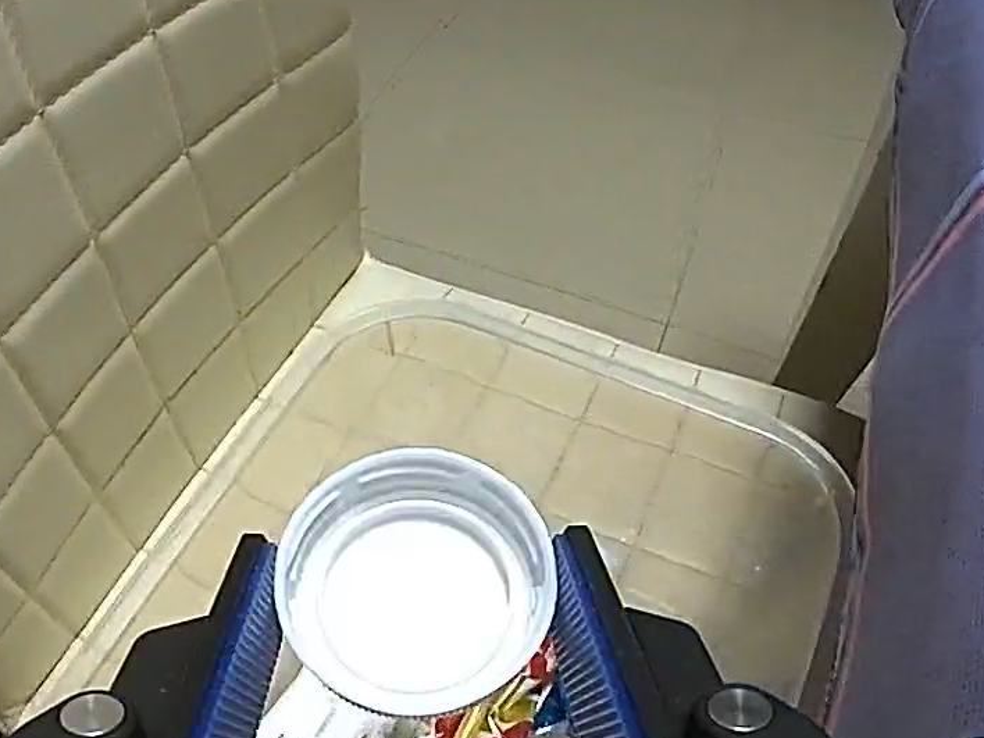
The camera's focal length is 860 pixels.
Before I do anything, I need to know how wide the white lid at x=417, y=560 is.
(A) 0.029 m (B) 0.040 m (C) 0.020 m (D) 0.057 m
-> B
